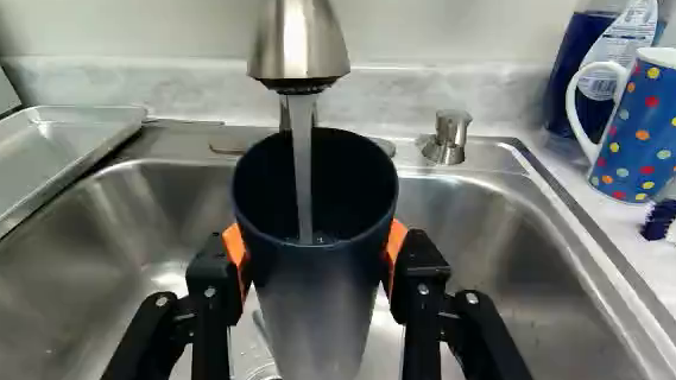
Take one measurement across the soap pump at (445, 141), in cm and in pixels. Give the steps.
Physical size ≈ 6.9 cm
Endpoints: (441, 164), (451, 109)
Size in pixels = √((451 − 441)² + (164 − 109)²) = 56 px
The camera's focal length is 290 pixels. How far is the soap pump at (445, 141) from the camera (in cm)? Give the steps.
Distance from the camera = focal length × physical size / size in pixels = 290 × 6.9 / 56 = 35.7 cm
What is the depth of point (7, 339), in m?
0.276
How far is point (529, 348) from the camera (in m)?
0.273
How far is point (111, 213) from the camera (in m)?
0.388
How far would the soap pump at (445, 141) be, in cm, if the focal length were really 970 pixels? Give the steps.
Distance from the camera = focal length × physical size / size in pixels = 970 × 6.9 / 56 = 119.5 cm
